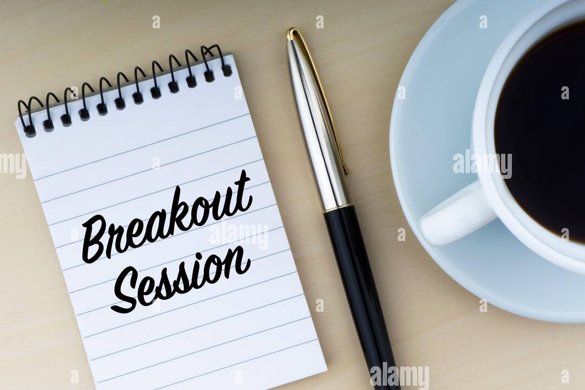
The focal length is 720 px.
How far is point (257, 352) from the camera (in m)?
0.243
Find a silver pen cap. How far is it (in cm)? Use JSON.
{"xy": [317, 125], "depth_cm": 23.4}
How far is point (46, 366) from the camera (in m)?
0.247
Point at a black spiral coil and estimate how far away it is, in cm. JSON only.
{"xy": [120, 99], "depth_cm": 23.7}
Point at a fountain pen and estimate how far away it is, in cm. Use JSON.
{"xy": [343, 226], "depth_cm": 23.4}
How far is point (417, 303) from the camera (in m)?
0.244
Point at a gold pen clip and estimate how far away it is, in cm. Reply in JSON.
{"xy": [311, 64], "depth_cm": 23.9}
